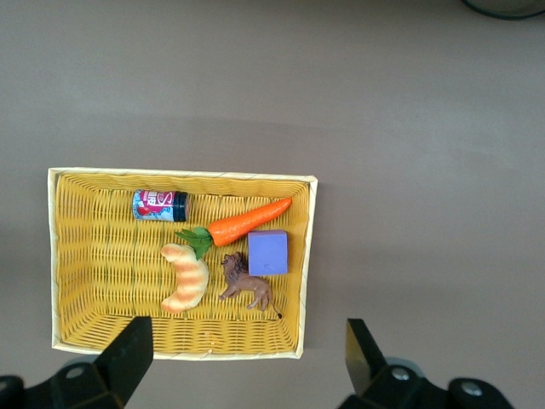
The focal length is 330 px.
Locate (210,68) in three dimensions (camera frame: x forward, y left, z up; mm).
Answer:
(527, 103, 220)

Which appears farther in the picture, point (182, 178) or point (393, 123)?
point (393, 123)

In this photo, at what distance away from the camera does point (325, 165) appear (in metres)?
0.56

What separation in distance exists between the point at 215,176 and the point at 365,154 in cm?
25.6

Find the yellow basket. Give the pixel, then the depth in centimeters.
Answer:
(56,256), 48.8 centimeters

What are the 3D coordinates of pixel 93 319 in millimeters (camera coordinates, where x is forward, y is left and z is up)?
(548, 304, -190)

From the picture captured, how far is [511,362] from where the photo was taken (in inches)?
24.27

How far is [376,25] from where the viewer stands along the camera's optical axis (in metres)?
0.54

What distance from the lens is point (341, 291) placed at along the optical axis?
0.58 m

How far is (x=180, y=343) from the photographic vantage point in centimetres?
52.6

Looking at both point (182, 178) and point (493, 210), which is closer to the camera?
point (182, 178)

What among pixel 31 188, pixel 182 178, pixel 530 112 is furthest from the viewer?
pixel 530 112

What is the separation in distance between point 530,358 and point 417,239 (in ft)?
1.07

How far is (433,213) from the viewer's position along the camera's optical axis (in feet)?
1.90

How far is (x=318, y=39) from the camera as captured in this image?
1.752ft

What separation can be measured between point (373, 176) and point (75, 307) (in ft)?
1.76

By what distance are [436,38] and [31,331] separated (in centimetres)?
84.2

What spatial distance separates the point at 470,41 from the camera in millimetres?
551
